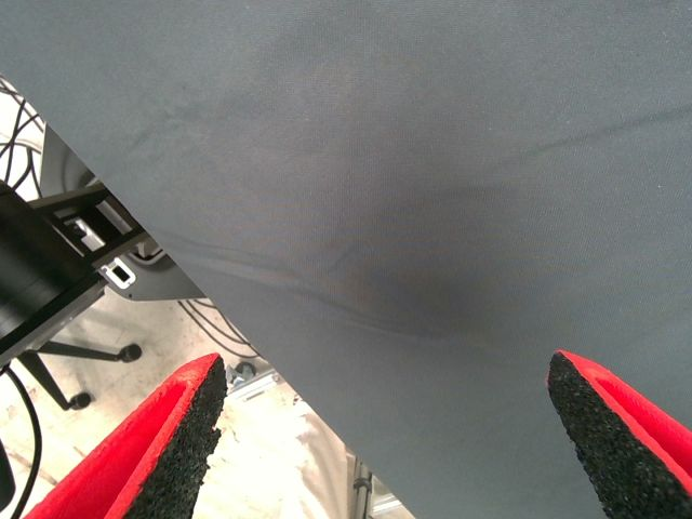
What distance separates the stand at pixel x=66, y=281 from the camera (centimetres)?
around 46.3cm

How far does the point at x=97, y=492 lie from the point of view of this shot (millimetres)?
around 63mm

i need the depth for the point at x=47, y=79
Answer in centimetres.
around 21.2cm

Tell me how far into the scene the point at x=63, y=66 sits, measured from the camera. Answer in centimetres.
around 20.8cm

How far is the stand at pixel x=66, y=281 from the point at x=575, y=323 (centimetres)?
around 50.1cm

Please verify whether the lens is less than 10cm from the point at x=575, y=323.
no

